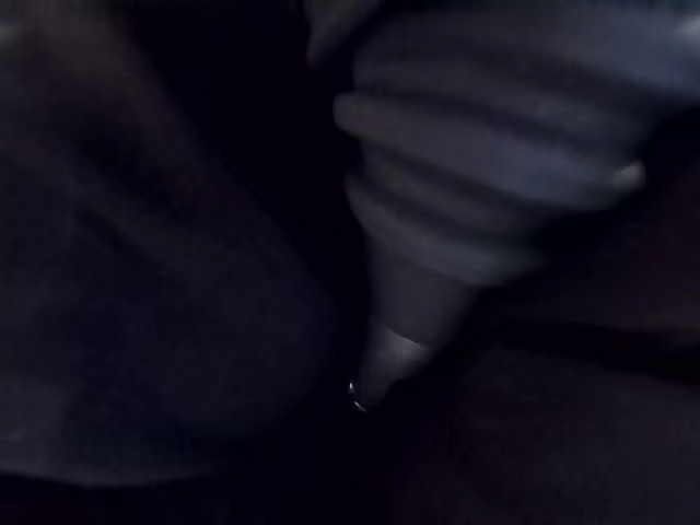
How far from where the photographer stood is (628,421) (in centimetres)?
6.6

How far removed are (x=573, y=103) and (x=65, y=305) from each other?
0.10m

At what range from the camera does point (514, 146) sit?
60 millimetres

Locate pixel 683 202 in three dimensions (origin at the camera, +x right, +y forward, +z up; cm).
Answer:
(6.5, 6.6, 1.4)

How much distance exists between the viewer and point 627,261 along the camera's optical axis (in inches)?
2.60

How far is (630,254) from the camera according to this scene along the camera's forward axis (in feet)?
0.22

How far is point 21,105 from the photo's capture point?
0.07 metres

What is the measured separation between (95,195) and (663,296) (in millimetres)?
117

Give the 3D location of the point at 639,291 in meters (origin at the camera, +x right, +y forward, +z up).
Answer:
(0.054, 0.065, -0.004)

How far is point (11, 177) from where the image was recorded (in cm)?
6.6

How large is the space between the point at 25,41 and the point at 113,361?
7.6 cm

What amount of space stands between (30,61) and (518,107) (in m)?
0.11

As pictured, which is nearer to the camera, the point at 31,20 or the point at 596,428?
the point at 596,428

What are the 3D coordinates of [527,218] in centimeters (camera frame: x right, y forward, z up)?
(3.0, 6.0, 1.0)

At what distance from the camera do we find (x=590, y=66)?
0.202ft

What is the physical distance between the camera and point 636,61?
5.5 centimetres

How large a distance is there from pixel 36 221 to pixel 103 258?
1.4cm

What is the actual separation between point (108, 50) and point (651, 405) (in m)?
0.14

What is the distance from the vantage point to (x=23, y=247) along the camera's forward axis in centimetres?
6.3
